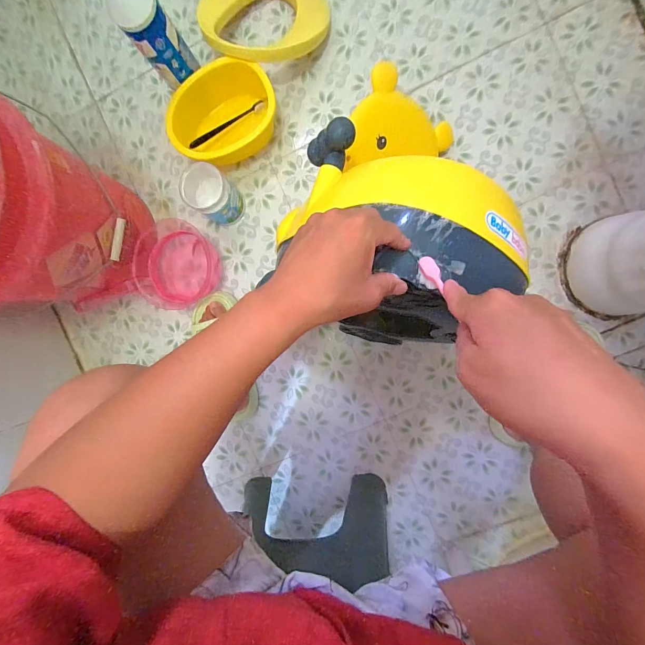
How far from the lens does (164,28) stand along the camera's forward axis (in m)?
0.531

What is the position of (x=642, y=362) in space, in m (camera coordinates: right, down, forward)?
(0.667, 0.085, 0.675)

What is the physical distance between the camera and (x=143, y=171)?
2.395 ft

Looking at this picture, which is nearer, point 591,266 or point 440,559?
point 591,266

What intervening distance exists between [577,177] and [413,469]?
0.696 metres

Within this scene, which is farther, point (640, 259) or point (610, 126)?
point (610, 126)

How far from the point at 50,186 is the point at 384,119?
1.695 ft

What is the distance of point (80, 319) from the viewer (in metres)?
0.758

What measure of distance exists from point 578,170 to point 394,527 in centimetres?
84.3

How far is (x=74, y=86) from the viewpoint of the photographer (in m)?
0.733

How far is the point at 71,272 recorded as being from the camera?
0.541m

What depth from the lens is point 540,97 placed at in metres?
0.654

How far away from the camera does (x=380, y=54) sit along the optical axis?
673 millimetres

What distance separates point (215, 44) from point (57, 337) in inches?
27.48

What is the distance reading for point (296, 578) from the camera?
1.136 feet

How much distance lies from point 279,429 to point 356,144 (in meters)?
0.588

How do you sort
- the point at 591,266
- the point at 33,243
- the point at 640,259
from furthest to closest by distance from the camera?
the point at 591,266 > the point at 640,259 > the point at 33,243

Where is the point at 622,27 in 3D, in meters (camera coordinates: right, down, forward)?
(0.597, -0.585, 0.646)

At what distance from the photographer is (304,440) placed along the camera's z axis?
0.725 meters

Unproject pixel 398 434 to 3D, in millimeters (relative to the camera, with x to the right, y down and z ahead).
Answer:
(165, 247, 707)

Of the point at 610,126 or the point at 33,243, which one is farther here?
the point at 610,126

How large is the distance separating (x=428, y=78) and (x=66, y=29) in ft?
2.652

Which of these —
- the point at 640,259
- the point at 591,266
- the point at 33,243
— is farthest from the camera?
the point at 591,266
